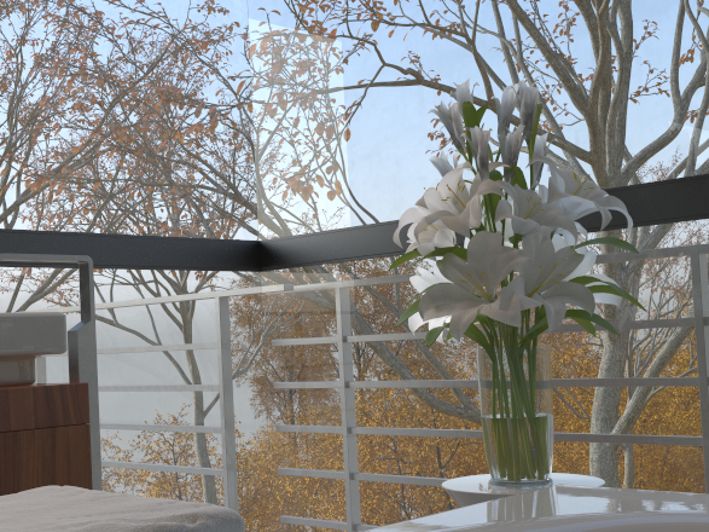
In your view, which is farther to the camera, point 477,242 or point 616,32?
point 616,32

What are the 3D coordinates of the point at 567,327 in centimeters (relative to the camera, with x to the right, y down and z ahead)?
(129, 38, 669)

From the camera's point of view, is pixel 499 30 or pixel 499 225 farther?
pixel 499 30

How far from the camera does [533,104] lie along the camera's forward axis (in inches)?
80.7

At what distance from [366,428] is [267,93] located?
106 inches

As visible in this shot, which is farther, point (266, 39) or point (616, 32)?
point (616, 32)

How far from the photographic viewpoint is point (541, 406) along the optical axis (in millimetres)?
2048

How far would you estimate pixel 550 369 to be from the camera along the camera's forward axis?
6.81ft

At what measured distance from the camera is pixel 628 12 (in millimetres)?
14966

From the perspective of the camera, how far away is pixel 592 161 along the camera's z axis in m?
14.1

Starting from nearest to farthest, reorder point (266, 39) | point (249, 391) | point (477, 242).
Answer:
point (477, 242) < point (249, 391) < point (266, 39)

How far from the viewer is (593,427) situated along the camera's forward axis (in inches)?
600

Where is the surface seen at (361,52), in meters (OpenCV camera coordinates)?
(0.03, -1.11, 5.65)

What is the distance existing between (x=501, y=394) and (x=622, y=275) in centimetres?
1311

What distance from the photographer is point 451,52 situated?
516 centimetres

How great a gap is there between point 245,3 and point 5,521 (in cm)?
561

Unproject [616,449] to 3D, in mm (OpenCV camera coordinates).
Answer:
(3411, 2401, 14351)

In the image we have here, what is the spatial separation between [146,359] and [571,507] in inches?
157

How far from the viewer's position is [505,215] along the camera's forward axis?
1937mm

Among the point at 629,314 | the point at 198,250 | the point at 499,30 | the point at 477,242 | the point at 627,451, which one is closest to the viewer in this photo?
the point at 477,242

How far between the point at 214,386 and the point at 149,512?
7662mm

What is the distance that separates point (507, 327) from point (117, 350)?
6.29 metres

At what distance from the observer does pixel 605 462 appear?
48.4ft
